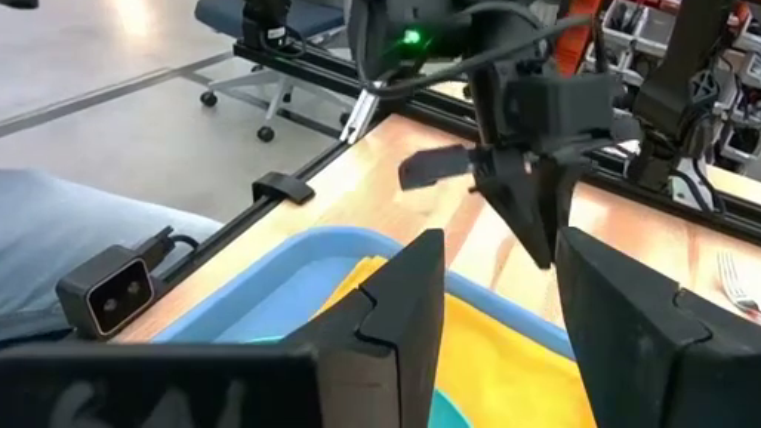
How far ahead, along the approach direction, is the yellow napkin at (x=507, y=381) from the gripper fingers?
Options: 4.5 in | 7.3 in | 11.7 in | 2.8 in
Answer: 7.3 in
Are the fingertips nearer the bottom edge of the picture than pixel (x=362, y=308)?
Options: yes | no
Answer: no
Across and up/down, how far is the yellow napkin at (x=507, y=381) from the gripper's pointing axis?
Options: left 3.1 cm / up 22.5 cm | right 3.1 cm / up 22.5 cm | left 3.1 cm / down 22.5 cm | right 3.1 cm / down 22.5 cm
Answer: right 3.1 cm / down 22.5 cm
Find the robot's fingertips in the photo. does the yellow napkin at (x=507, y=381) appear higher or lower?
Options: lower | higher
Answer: lower
